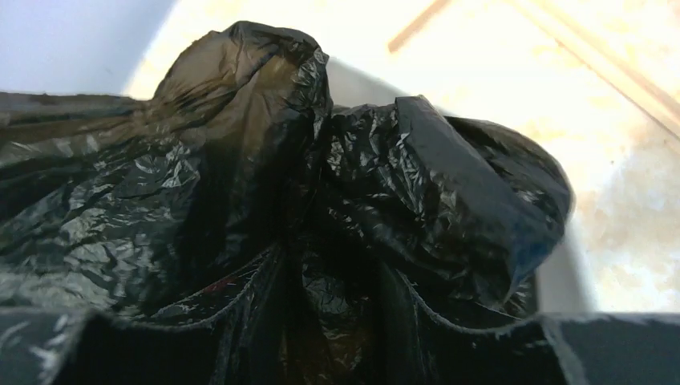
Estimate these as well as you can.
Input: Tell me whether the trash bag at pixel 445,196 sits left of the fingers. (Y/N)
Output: N
